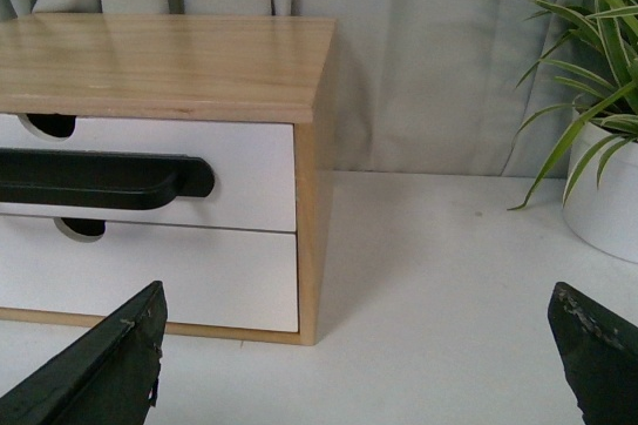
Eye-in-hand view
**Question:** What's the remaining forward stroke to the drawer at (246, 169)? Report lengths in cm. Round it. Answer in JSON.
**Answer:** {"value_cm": 18}

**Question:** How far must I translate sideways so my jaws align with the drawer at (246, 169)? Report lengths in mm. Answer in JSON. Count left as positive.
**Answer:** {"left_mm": 49}

